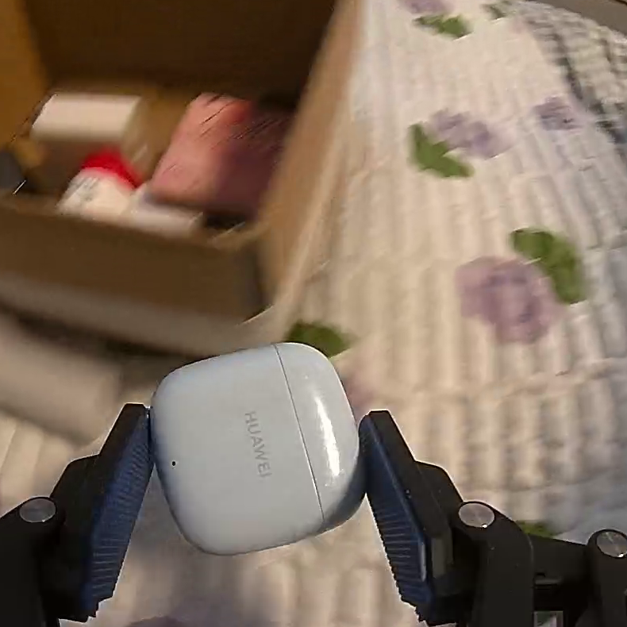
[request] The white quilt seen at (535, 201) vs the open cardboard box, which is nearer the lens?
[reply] the open cardboard box
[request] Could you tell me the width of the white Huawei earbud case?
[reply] about 0.046 m
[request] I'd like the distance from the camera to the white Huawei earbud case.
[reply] about 0.100 m
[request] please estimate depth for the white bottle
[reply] about 0.182 m
